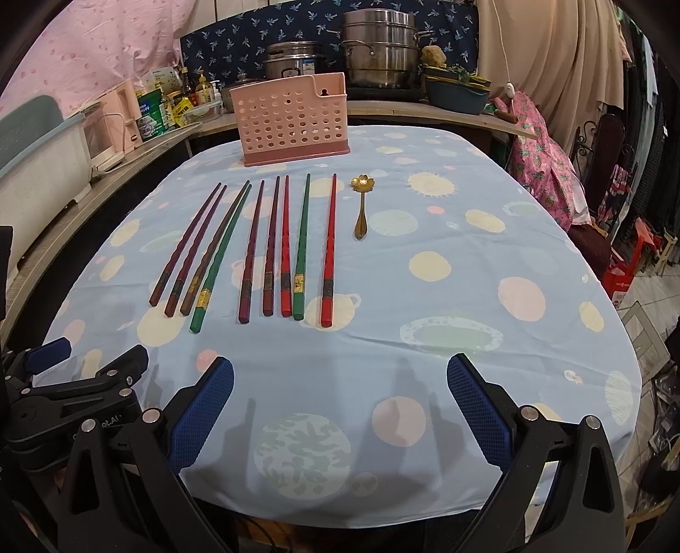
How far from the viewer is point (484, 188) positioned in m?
0.30

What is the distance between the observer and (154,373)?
15.2cm

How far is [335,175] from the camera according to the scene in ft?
1.10

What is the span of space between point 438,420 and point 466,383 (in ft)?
0.16

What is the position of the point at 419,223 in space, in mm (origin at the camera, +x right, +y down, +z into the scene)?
(77, -63, 251)

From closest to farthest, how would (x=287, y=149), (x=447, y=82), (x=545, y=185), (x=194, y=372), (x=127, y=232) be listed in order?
1. (x=194, y=372)
2. (x=127, y=232)
3. (x=287, y=149)
4. (x=447, y=82)
5. (x=545, y=185)

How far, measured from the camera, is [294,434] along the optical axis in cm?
12.6

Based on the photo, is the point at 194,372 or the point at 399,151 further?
the point at 399,151

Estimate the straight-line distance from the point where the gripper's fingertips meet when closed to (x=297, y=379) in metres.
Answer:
0.04

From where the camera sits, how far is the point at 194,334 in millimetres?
177

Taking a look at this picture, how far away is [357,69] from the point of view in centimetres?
67.7

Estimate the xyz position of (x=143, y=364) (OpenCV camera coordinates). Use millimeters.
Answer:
(-133, 53, 134)

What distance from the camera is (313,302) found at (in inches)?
7.57

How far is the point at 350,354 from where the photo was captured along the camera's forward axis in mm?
160

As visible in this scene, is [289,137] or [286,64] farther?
[286,64]

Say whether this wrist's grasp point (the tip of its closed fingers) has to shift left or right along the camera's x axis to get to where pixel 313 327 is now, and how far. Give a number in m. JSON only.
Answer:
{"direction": "left", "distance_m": 0.020}

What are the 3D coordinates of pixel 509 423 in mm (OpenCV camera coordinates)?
(52, 43, 62)

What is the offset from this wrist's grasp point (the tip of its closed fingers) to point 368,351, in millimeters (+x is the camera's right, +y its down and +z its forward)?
(15, 4, 32)

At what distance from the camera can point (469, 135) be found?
69.2 cm

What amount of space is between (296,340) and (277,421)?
0.182 feet

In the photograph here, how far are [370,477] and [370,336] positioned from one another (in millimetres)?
89

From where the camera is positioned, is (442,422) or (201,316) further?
(201,316)

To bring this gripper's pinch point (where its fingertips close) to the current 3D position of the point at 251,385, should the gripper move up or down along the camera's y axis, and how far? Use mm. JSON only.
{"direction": "down", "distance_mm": 25}

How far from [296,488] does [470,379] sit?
101 millimetres

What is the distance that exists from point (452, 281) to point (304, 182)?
235mm

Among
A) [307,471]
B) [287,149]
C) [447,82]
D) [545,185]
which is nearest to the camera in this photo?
[307,471]

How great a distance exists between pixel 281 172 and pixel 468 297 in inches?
12.31
